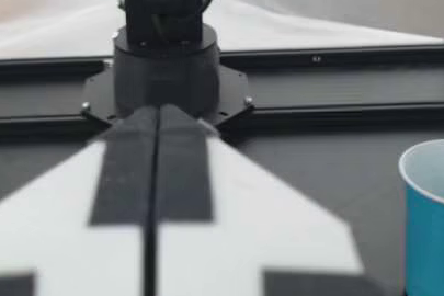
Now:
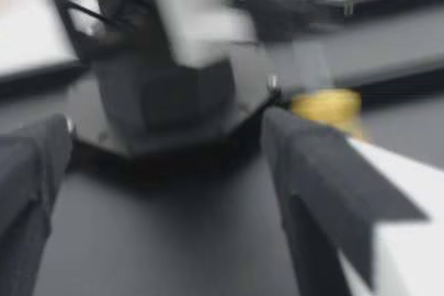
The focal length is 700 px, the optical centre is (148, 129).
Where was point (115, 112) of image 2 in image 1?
[123, 102]
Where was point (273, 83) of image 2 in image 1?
[249, 102]
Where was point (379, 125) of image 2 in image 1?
[324, 147]
